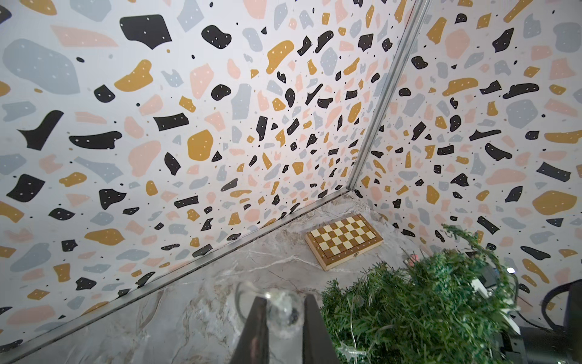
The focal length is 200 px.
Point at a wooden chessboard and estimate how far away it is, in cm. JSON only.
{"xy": [346, 238], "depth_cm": 67.7}
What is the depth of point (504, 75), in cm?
48.7
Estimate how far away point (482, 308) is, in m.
0.175
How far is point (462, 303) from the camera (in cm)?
18.1
